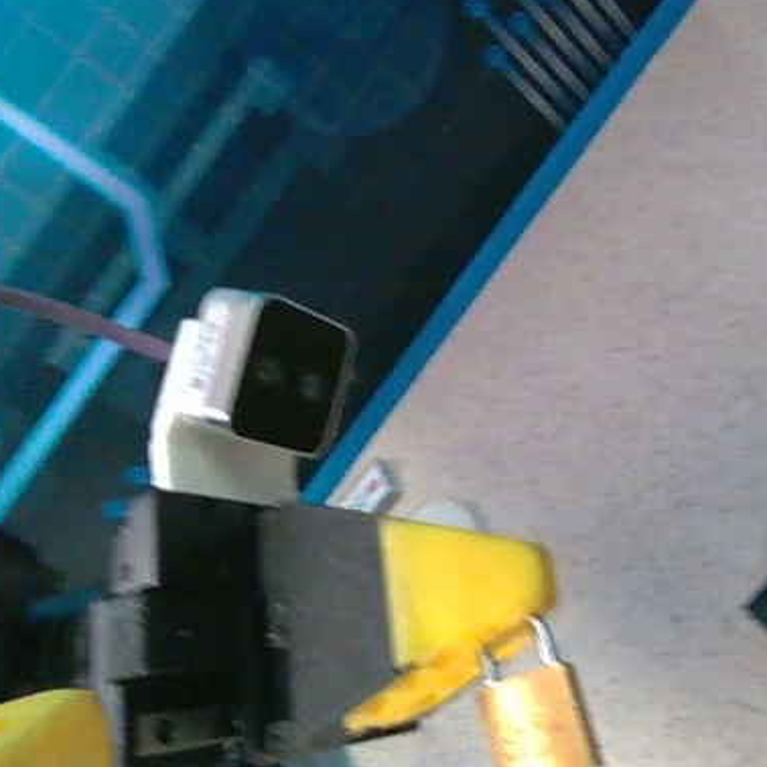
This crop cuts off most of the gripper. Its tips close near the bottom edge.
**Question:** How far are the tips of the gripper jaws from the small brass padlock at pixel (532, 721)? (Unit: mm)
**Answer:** Approximately 91mm

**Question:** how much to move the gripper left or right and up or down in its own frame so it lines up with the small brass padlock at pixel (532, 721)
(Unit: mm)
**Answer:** Right 7mm, then down 64mm

